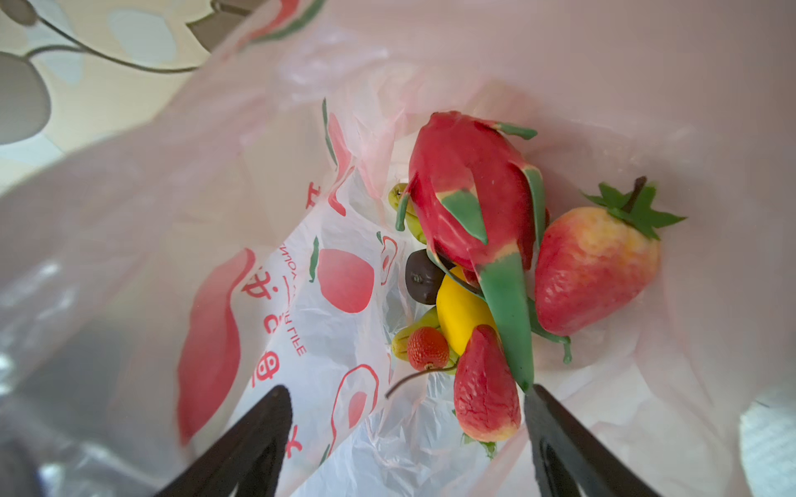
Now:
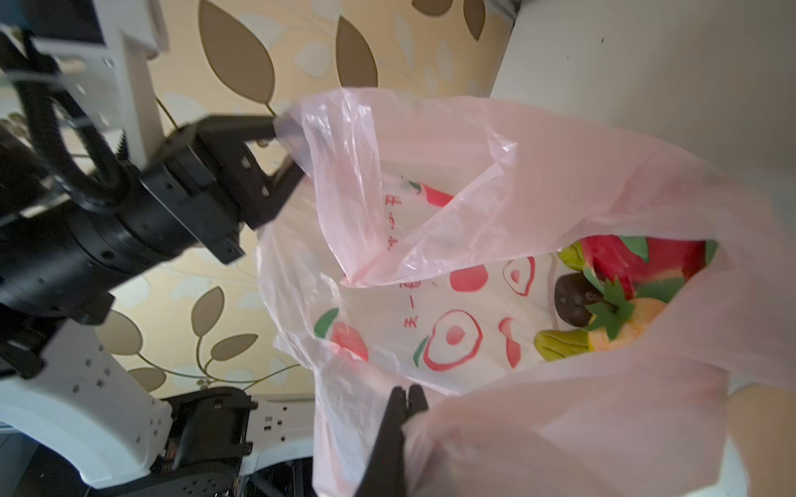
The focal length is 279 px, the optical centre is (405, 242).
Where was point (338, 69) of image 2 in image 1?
out of view
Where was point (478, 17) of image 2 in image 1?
out of view
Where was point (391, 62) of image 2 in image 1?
out of view
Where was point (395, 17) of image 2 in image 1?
out of view
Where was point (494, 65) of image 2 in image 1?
out of view
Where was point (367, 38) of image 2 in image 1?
out of view
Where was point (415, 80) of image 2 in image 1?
out of view
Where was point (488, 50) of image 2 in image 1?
out of view
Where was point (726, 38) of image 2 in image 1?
out of view
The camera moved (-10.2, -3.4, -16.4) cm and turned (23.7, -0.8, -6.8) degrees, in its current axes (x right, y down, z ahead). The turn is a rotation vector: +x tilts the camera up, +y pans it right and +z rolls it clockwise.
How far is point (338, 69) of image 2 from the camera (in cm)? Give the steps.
In image 1: out of view, so can't triangulate
Depth: about 54.9 cm
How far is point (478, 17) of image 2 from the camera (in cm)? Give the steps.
In image 1: out of view, so can't triangulate
Depth: about 61.0 cm
